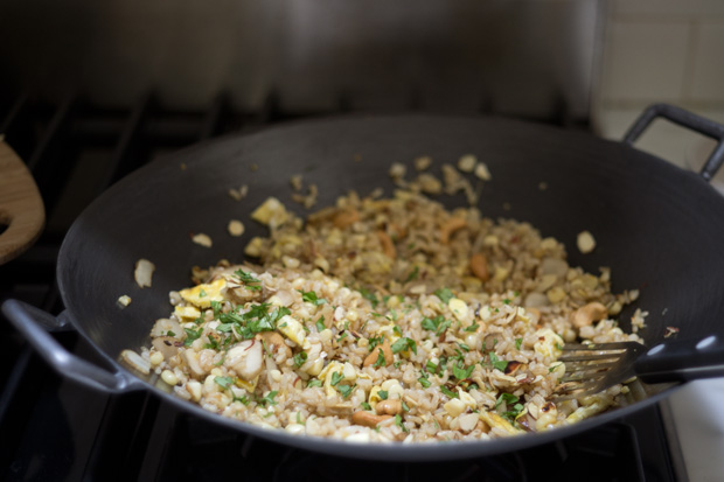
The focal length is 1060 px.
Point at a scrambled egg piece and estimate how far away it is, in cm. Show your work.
Position in the image: (204, 293)
Opposite edges: (183, 299), (225, 286)
Size in pixels = √((225 - 183)² + (299 - 286)²) = 44 px
True size ≈ 2.5 cm
Depth = focal length · true size / size in pixels = 1060 · 2.5 / 44 = 60.2 cm
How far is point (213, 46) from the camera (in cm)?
78.1
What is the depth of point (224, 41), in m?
0.779
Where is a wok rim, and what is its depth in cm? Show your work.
Position in the image: (341, 445)
Opposite edges: (56, 267), (682, 384)
Size in pixels = √((682 - 56)² + (384 - 267)²) = 637 px
True size ≈ 28.3 cm
Depth = focal length · true size / size in pixels = 1060 · 28.3 / 637 = 47.1 cm
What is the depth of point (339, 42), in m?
0.781
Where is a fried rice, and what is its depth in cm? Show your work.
Position in the image: (390, 327)
Opposite edges: (152, 330), (639, 320)
Size in pixels = √((639 - 152)² + (330 - 320)²) = 487 px
True size ≈ 27.5 cm
Depth = focal length · true size / size in pixels = 1060 · 27.5 / 487 = 59.9 cm
